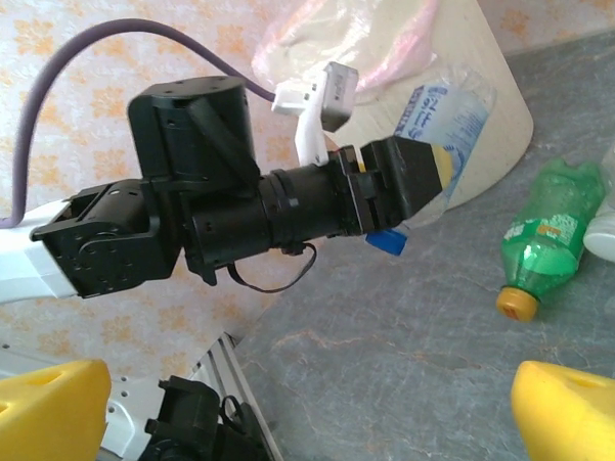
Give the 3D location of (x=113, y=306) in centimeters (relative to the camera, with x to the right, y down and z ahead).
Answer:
(-32.7, 12.8, 67.3)

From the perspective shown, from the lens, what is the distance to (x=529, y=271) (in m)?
0.331

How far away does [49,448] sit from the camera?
7.4 centimetres

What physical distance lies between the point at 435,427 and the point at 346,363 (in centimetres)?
14.6

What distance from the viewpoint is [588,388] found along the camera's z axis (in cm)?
7.5

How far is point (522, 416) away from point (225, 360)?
65.2 cm

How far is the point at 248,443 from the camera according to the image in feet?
1.456

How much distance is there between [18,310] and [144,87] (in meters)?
0.399

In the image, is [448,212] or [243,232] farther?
[448,212]

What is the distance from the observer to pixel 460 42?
41.3cm

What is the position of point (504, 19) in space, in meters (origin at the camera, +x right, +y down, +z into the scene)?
(0.345, -0.368, 0.688)

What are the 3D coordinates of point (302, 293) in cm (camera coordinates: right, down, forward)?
(-0.8, 10.4, 65.5)

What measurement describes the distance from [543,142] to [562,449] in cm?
50.0

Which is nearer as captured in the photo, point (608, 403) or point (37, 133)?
point (608, 403)

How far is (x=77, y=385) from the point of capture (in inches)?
3.23

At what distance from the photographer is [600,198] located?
13.34 inches

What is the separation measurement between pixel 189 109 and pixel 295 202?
0.305 ft

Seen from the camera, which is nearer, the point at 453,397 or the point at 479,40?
the point at 453,397

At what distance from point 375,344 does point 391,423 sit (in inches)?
3.87

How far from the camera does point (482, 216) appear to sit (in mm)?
479

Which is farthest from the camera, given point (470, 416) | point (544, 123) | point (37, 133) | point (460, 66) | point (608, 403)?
point (37, 133)

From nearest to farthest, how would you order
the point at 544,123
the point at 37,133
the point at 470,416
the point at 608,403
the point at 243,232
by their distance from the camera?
the point at 608,403
the point at 243,232
the point at 470,416
the point at 544,123
the point at 37,133

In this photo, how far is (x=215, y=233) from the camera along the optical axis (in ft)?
0.860
